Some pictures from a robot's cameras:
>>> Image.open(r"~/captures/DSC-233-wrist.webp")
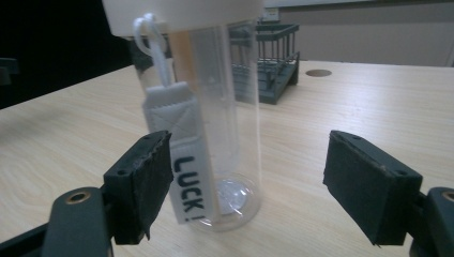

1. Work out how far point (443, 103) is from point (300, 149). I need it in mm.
220 mm
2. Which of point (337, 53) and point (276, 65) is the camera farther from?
point (337, 53)
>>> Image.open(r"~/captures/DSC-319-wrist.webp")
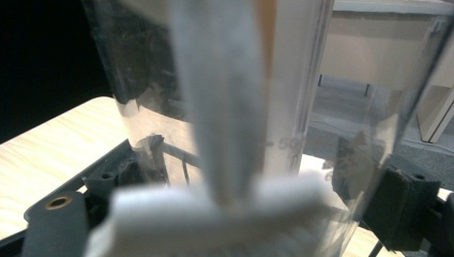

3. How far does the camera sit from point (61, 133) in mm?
383 mm
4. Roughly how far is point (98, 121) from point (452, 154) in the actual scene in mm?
1582 mm
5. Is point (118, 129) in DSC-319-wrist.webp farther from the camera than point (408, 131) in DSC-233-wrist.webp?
yes
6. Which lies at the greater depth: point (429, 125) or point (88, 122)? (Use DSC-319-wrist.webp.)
point (429, 125)
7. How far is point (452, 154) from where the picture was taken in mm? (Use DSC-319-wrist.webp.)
1178 mm
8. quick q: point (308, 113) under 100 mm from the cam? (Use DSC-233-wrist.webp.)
no
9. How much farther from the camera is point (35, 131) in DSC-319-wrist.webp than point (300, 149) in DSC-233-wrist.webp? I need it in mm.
135 mm
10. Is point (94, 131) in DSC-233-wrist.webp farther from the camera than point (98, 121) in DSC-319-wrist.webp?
no
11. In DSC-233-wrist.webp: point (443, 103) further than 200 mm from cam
yes
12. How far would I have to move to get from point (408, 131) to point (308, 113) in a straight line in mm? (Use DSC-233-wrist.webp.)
113 mm
